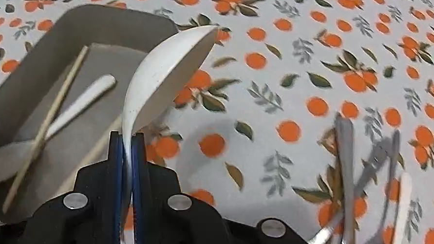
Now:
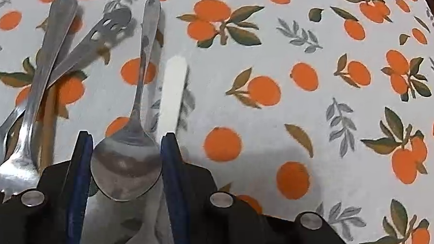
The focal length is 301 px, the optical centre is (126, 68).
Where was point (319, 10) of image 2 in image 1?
out of view
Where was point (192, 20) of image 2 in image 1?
[416, 146]
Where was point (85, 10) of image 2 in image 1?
[351, 130]
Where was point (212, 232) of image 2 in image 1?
on the gripper
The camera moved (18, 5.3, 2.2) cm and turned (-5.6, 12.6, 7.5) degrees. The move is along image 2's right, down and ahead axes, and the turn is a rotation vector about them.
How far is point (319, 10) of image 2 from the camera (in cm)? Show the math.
Match in image 1: out of view, so can't triangulate
Estimated depth ≈ 20.1 cm
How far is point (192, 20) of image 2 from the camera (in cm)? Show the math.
Match in image 1: (416, 146)
Lens distortion: too large to triangulate
Estimated depth ≈ 20.6 cm
